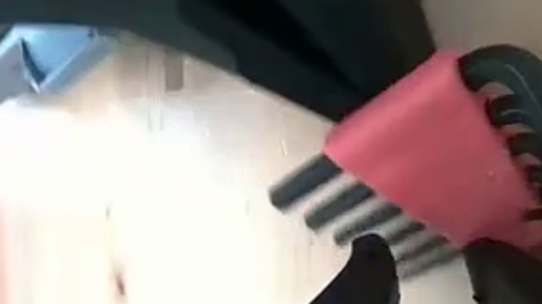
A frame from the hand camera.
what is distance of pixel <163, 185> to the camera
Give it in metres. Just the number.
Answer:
0.176
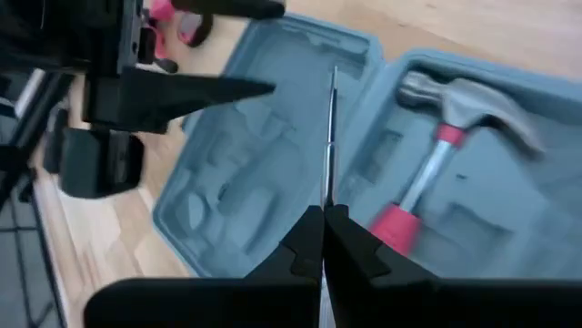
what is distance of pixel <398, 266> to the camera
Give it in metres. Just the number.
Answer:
0.062
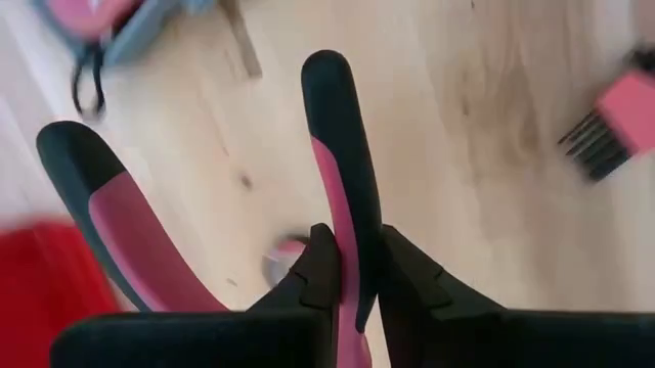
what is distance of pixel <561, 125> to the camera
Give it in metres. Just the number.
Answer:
0.162
